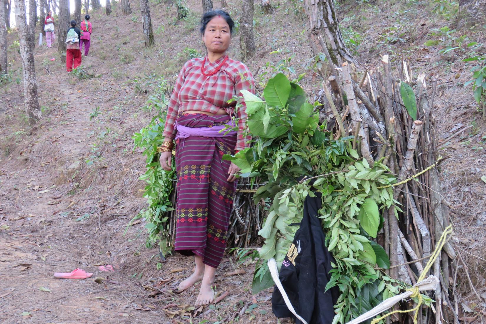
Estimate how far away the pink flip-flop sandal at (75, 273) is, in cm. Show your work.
Endpoints: (53, 273), (92, 273)
Physical span ≈ 31.6 cm
Span in pixels = 92 − 53 = 39 px
Focal length ≈ 370 px
Depth = focal length × physical span ÷ span in pixels = 370 × 31.6 ÷ 39 = 299.8 cm
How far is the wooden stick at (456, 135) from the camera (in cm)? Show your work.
Endpoints: (435, 147), (471, 124)
Physical span ≈ 42.9 cm
Span in pixels = √((471 − 435)² + (147 − 124)²) = 43 px
Depth = focal length × physical span ÷ span in pixels = 370 × 42.9 ÷ 43 = 369.1 cm
